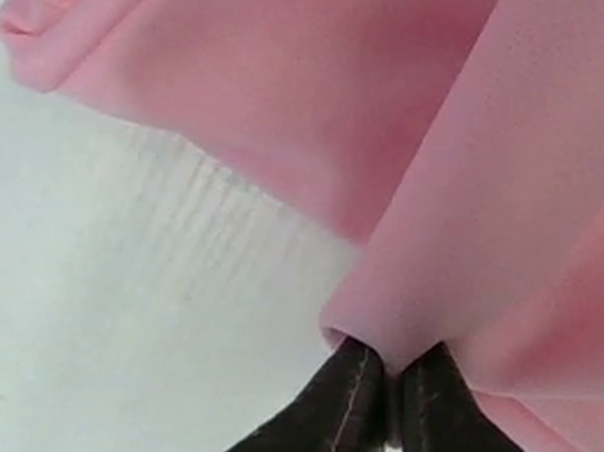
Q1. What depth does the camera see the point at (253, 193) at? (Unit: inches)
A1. Somewhere near 7.7 inches.

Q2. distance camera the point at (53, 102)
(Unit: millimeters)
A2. About 194 millimeters.

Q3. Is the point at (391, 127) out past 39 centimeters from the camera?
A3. No

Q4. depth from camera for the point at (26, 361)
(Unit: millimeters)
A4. 218 millimeters from the camera.

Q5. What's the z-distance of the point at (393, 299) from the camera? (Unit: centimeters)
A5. 13.4 centimeters from the camera.

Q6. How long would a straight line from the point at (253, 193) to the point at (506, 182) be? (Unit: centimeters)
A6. They're about 6.9 centimeters apart.

